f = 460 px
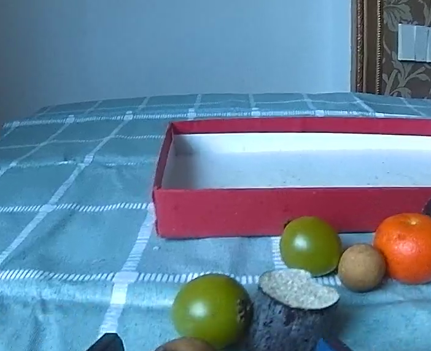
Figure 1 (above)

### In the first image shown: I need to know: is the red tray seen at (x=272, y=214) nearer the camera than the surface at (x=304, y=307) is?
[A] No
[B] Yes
A

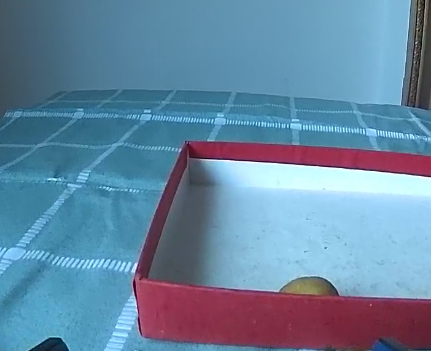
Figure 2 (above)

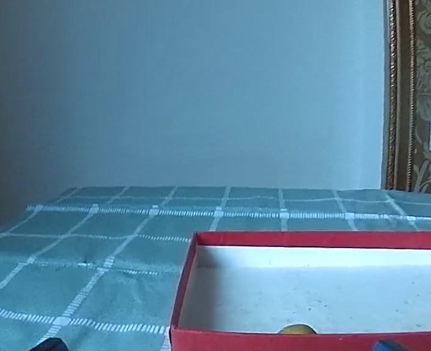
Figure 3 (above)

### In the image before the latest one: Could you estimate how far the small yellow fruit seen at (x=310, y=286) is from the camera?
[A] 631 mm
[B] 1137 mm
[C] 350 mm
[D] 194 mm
D

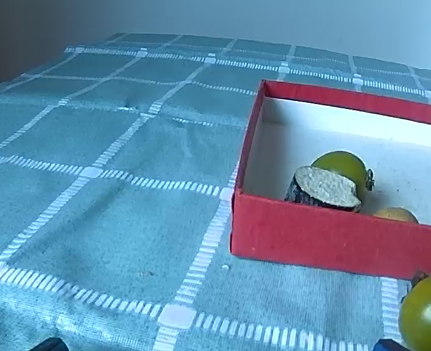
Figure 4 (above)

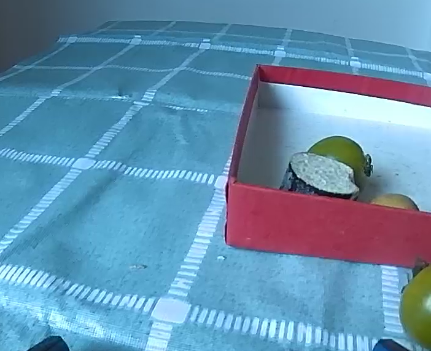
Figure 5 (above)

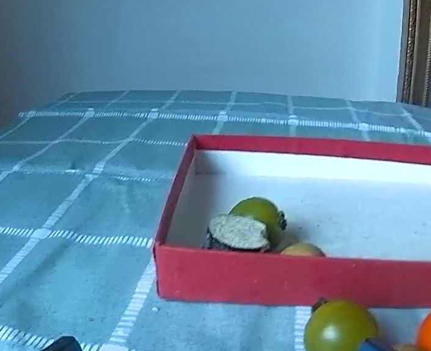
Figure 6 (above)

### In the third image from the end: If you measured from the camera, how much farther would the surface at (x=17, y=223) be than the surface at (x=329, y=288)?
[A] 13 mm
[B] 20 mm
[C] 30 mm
C

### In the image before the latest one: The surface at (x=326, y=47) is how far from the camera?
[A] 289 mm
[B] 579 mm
B

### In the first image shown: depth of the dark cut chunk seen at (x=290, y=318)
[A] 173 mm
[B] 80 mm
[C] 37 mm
A

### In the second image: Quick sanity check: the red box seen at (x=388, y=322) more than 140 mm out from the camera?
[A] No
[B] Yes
B

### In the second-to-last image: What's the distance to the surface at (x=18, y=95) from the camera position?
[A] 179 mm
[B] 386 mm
B

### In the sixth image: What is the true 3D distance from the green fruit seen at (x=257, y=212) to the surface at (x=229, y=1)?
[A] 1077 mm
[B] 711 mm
B

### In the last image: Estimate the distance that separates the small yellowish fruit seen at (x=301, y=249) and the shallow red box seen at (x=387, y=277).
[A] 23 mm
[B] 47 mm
B

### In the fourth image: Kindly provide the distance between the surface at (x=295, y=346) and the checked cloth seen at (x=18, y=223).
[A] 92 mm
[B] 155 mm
B

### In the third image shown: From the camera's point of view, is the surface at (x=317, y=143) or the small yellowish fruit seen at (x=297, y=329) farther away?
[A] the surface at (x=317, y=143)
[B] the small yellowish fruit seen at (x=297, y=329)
A

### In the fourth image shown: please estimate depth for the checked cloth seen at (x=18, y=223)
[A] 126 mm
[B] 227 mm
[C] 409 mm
B

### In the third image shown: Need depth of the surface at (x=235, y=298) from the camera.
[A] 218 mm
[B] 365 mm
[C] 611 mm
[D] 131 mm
B

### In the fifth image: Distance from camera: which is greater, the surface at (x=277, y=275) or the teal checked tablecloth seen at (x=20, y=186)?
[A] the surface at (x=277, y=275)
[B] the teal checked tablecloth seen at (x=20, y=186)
B

